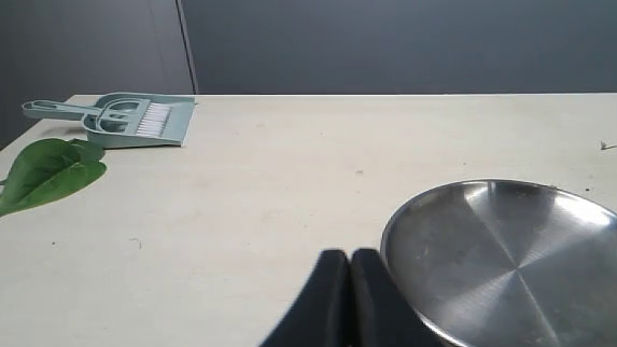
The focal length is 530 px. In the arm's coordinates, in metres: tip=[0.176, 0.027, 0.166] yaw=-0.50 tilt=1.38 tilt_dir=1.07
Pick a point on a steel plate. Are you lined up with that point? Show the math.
Steel plate: pixel (532, 277)
Where the gripper would land if lowered straight down: below the image
Gap right in the image: about 0.138 m
Gap up in the image: about 0.201 m
Image right, in the arm's axes = (cos(yaw), sin(yaw)) = (cos(-0.50), sin(-0.50)) = (0.878, -0.479)
Image up, in the arm's axes = (-sin(yaw), cos(yaw)) = (0.479, 0.878)
Move = gap right * image right + gap up * image up = 0.138 * (0.878, -0.479) + 0.201 * (0.479, 0.878) = (0.217, 0.110) m
New position = tip + move = (0.176, 0.027) + (0.217, 0.110) = (0.393, 0.137) m
Distance to move = sqrt(0.217^2 + 0.110^2) = 0.243 m
Lined up (within 0.02 m)? 0.243 >= 0.02, so no
